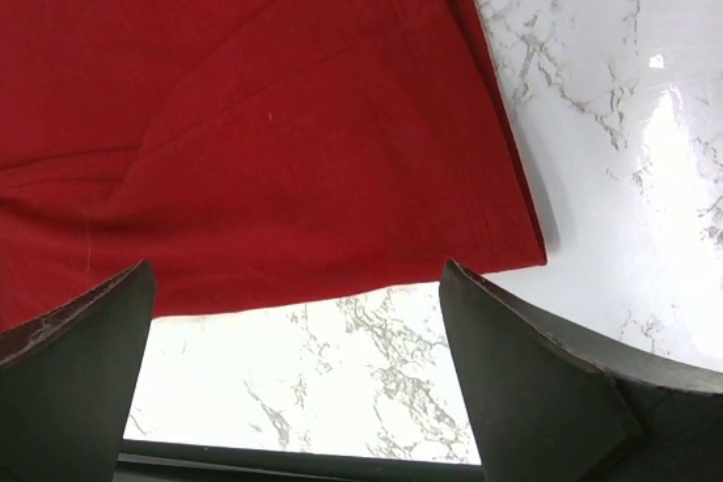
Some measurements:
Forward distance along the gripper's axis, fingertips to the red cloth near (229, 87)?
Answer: About 0.139 m along the axis.
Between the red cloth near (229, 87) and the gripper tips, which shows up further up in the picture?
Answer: In the picture, the red cloth near (229, 87) appears further up.
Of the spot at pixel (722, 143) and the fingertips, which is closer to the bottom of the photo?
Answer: The fingertips are closer to the bottom edge than the spot at pixel (722, 143).
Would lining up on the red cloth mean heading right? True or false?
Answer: False.
